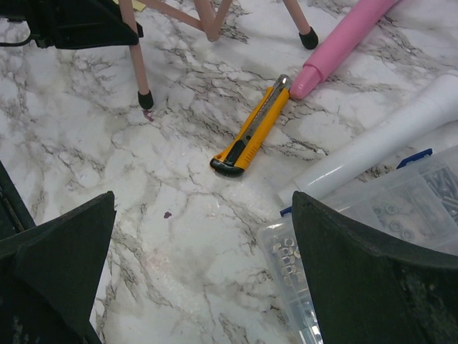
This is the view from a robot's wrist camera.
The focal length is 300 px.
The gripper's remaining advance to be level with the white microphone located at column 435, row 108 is 14 centimeters.
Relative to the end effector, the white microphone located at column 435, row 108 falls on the right.
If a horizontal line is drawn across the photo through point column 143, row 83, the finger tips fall below it.
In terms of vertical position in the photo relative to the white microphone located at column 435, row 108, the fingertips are further down.
